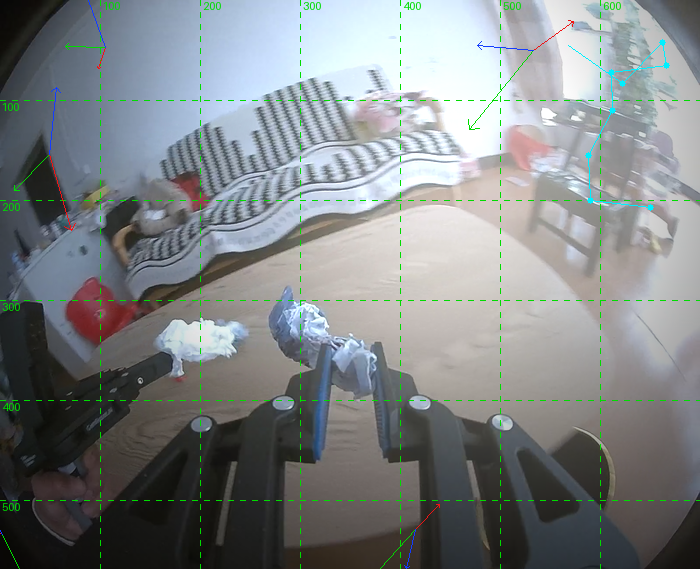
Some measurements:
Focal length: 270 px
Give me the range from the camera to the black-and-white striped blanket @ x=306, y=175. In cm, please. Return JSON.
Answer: {"answer_cm": 99.7}
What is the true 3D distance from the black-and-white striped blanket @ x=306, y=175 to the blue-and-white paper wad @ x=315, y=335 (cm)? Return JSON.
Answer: {"answer_cm": 97.5}
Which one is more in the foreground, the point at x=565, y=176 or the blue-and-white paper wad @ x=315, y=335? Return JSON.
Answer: {"answer": "blue-and-white paper wad @ x=315, y=335"}
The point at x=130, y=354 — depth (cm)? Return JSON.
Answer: {"answer_cm": 48.3}
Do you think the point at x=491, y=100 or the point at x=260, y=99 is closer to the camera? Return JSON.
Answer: {"answer": "point at x=260, y=99"}
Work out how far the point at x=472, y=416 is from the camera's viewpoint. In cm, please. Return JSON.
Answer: {"answer_cm": 22.3}
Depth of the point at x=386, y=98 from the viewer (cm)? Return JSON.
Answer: {"answer_cm": 106.0}
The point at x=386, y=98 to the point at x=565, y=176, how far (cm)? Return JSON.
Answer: {"answer_cm": 95.4}
